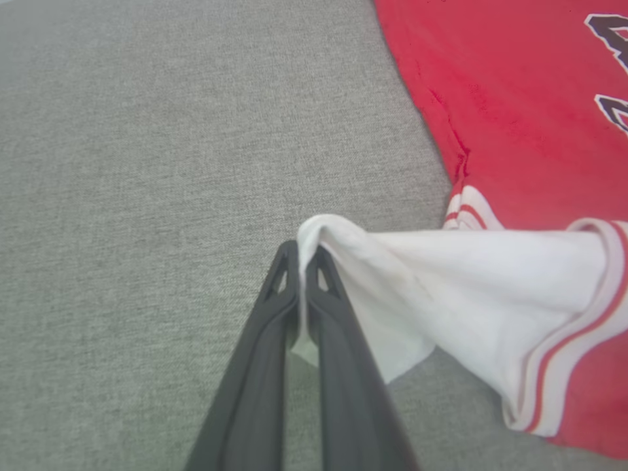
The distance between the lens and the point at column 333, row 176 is 6 inches.
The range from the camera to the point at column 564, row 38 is 8 inches.
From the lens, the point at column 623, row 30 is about 8 inches away.
